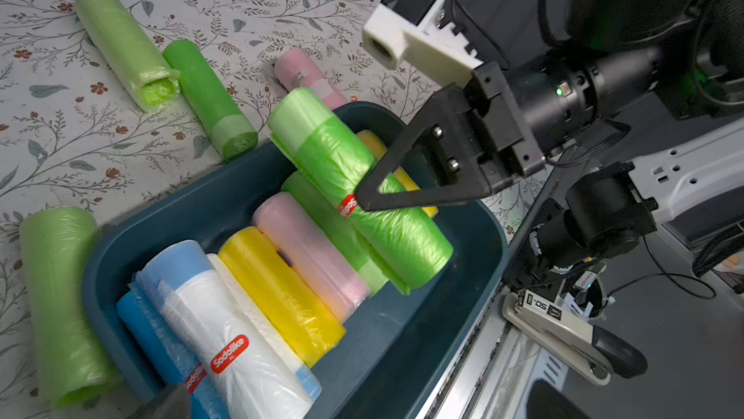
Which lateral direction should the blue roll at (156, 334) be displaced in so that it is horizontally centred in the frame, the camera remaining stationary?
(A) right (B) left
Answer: A
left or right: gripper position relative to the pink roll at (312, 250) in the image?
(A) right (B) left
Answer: A
